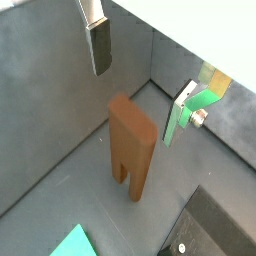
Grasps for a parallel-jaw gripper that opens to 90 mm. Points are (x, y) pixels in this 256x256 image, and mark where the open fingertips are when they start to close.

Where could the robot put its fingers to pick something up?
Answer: [[97, 127], [165, 145]]

